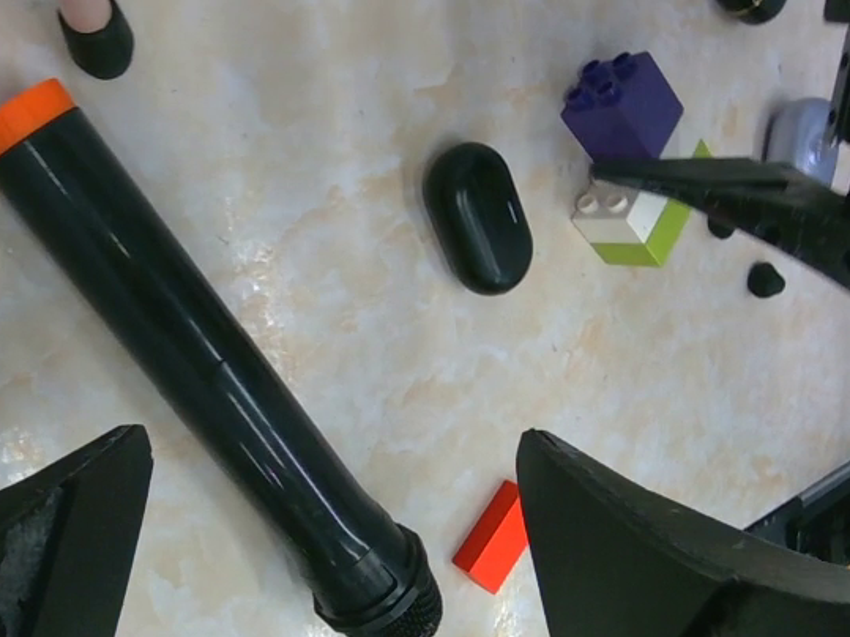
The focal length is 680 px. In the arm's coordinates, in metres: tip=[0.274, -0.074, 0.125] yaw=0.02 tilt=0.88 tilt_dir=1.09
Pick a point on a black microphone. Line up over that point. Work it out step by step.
Black microphone: pixel (201, 368)
Spot straight below the gripper: (205, 393)
Error right in the picture ≈ -0.001 m
Error up in the picture ≈ 0.008 m
Picture right, in the arm's axes = (cos(yaw), sin(yaw)) = (cos(0.02), sin(0.02)) = (1.000, 0.020)
Picture up, in the arm's axes = (-sin(yaw), cos(yaw)) = (-0.020, 1.000)
Move = error right * picture right + error up * picture up = -0.001 * (1.000, 0.020) + 0.008 * (-0.020, 1.000) = (-0.001, 0.008) m
Goal = tip + move = (0.274, -0.074) + (-0.001, 0.008) = (0.273, -0.066) m
Length of the move = sqrt((-0.001)^2 + 0.008^2) = 0.008 m
Lined up already (within 0.02 m)? 0.008 < 0.02, so yes
